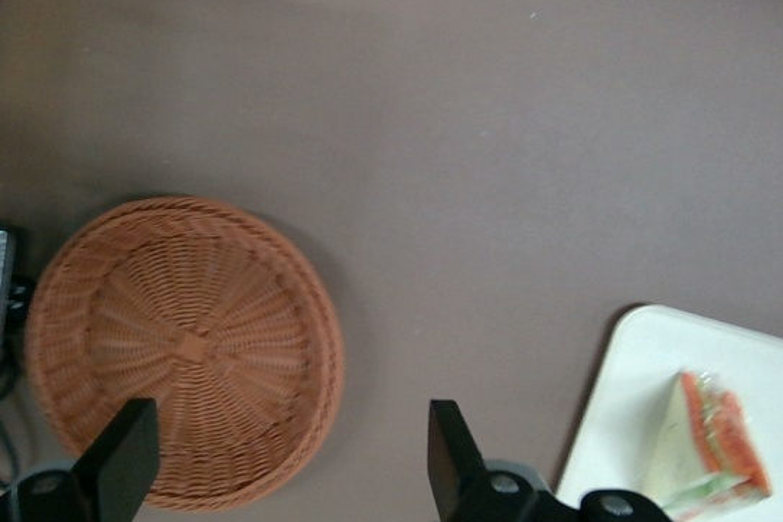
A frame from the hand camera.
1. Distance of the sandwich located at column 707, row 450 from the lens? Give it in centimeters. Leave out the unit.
45.4
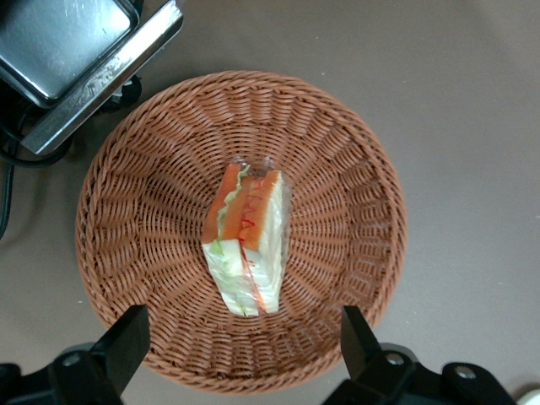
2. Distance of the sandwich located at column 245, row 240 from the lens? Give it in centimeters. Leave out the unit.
21.2
